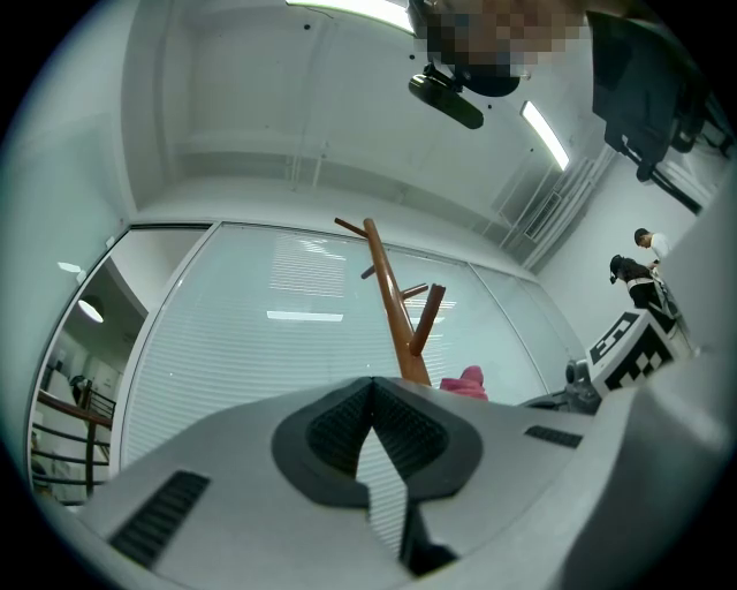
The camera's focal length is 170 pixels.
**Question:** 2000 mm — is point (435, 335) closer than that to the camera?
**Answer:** yes

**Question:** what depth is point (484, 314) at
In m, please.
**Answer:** Close to 0.990 m.

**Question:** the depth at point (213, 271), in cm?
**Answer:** Somewhere near 63.2 cm.

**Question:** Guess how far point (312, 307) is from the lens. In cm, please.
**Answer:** Maybe 70.1 cm.

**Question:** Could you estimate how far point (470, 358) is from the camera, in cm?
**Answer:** It's 73.2 cm away.

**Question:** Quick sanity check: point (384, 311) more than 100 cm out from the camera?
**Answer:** no

